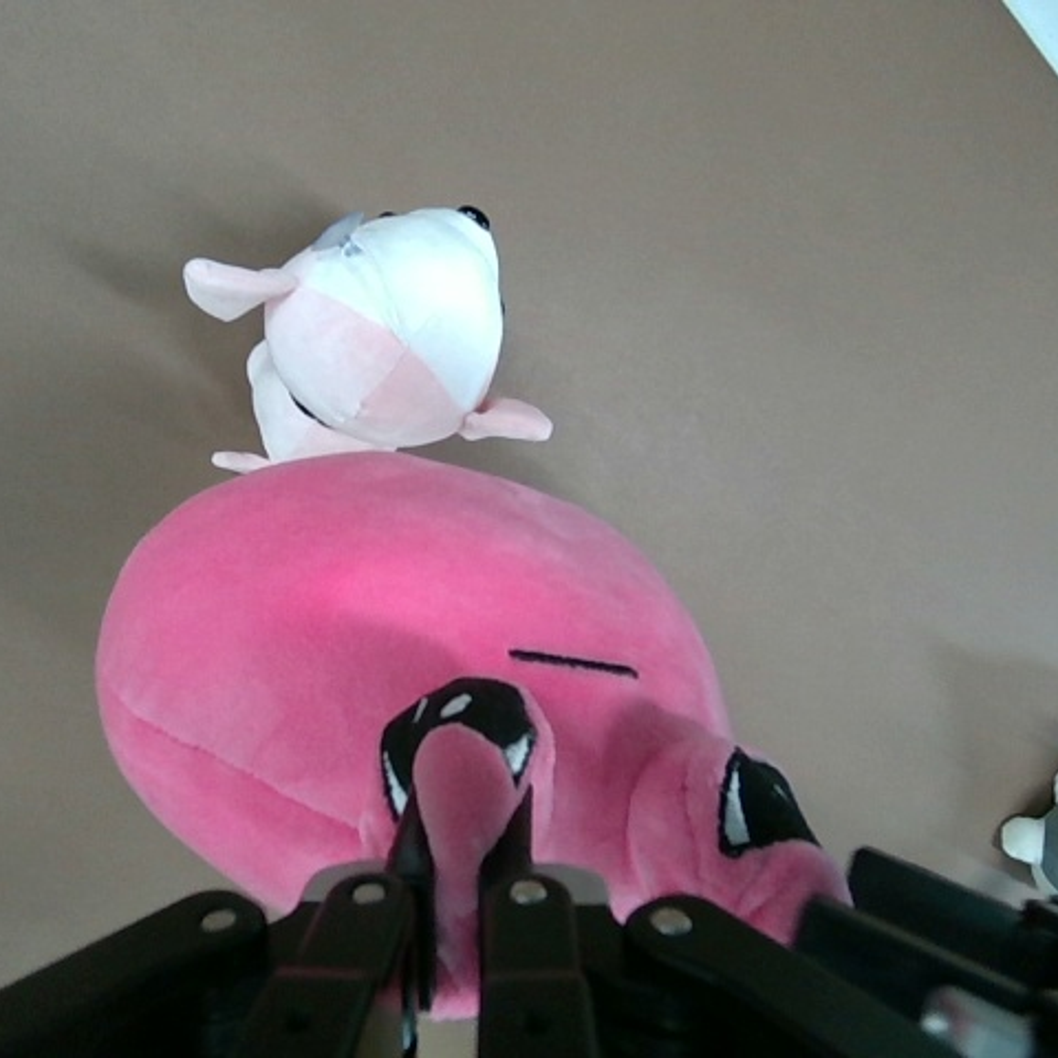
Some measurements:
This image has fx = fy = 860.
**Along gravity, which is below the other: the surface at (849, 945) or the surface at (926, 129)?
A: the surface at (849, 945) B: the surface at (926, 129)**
B

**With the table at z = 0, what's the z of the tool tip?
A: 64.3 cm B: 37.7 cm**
B

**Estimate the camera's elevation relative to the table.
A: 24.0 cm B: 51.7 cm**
B

